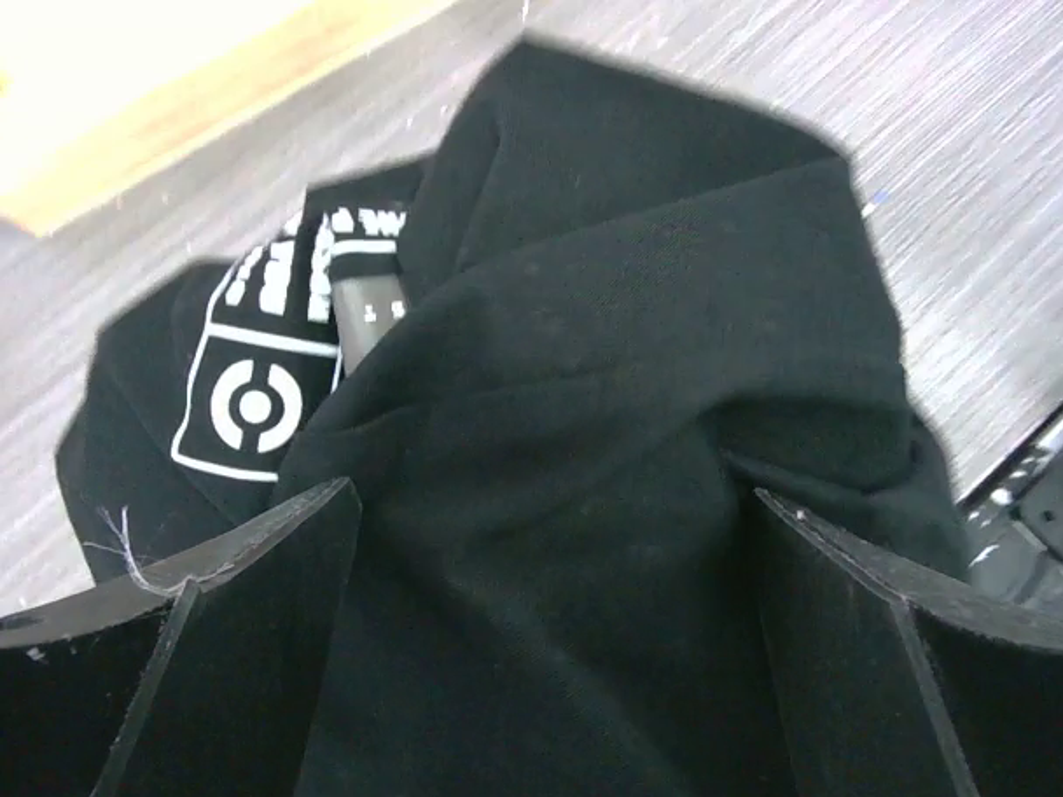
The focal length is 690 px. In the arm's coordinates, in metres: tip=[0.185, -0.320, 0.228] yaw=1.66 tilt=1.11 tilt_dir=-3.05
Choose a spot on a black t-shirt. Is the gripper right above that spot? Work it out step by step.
Black t-shirt: at (651, 332)
Going straight down, the gripper lands at: (548, 500)
Offset right in the picture ~ 0.020 m
Offset up in the picture ~ 0.028 m
Picture right, in the arm's axes = (cos(yaw), sin(yaw)) = (cos(1.66), sin(1.66)) = (-0.089, 0.996)
Picture up, in the arm's axes = (-sin(yaw), cos(yaw)) = (-0.996, -0.089)
Move = offset right * picture right + offset up * picture up = 0.020 * (-0.089, 0.996) + 0.028 * (-0.996, -0.089) = (-0.030, 0.017) m
Goal = tip + move = (0.185, -0.320) + (-0.030, 0.017) = (0.155, -0.303) m
Distance to move = sqrt((-0.030)**2 + 0.017**2) = 0.034 m
Lined up (within 0.02 m)? 0.034 >= 0.02, so no
